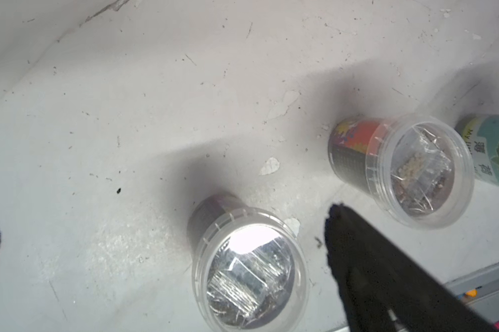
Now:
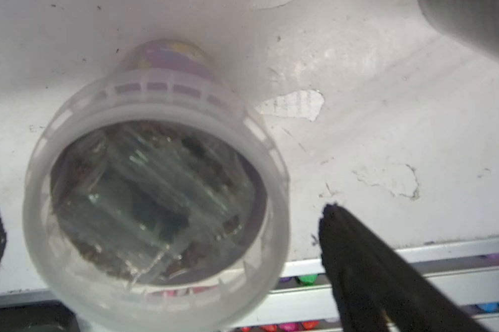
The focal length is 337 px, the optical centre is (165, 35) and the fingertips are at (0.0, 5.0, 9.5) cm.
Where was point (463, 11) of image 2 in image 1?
[349, 173]
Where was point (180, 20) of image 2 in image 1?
[227, 182]
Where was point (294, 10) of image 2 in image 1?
[279, 174]
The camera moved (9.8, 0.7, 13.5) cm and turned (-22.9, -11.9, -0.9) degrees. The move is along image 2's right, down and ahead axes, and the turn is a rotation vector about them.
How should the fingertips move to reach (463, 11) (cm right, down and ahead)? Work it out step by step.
Match in image 1: (349, 173)
Lens distortion: small, but non-square pixels can throw off triangulation
Depth ≈ 10.3 cm
Right of the camera = (x - centre x) * depth / focal length = (463 - 165) * 10.3 / 337 = 9.1 cm
Down from the camera = (y - centre y) * depth / focal length = (11 - 35) * 10.3 / 337 = -0.7 cm
Offset = (right, down, depth) - fingertips = (9.1, -0.7, 10.3) - (0.0, 5.0, 9.5) = (9.1, -5.7, 0.8) cm
Between the fingers? no
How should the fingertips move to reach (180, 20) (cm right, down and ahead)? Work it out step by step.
Match in image 1: (227, 182)
Lens distortion: small
Corrected for the turn = (227, 182) rotated by (22.9, 11.9, 0.9) degrees = (294, 44)
Disparity in x = 294 - 180 = 114 px
Pixels from centre = 294 - 165 = 129 px
Depth = (focal length * move right - pixels from centre * move ahead) / disparity = (337 * 9.8 - 129 * 13.5) / 114 = (3302.6 - 1741.5) / 114 = 1561.1 / 114 = 13.7 cm
Right of the camera = (x - centre x) * depth / focal length = (180 - 165) * 13.7 / 337 = 0.6 cm
Down from the camera = (y - centre y) * depth / focal length = (20 - 35) * 13.7 / 337 = -0.6 cm
Offset = (right, down, depth) - fingertips = (0.6, -0.6, 13.7) - (0.0, 5.0, 9.5) = (0.6, -5.6, 4.2) cm
Between the fingers? no
